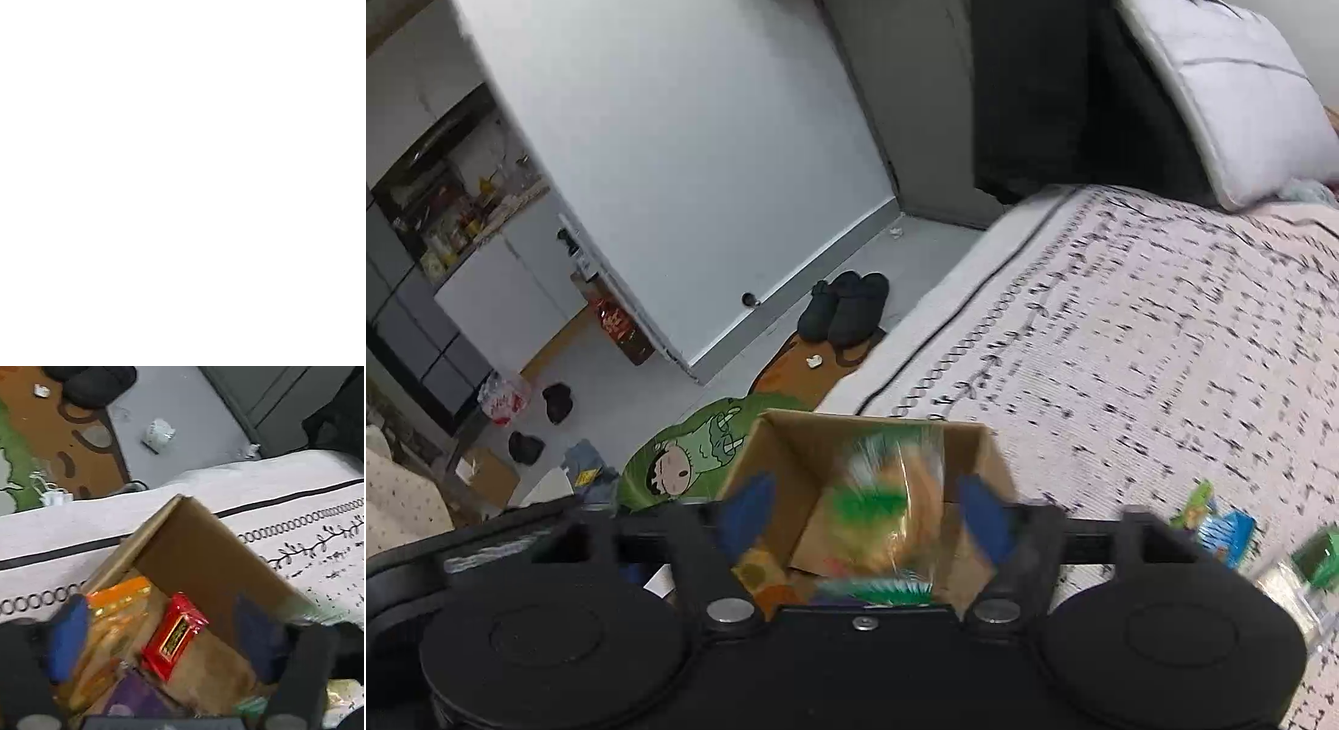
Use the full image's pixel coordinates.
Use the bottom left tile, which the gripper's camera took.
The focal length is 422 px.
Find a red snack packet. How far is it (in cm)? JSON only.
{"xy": [176, 636], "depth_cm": 28.5}
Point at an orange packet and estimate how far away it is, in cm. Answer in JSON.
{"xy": [120, 595], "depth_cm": 21.0}
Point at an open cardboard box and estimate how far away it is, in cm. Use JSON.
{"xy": [202, 544], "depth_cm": 28.2}
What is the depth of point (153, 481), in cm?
104.9
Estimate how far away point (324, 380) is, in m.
1.12
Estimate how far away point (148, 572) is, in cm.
32.2
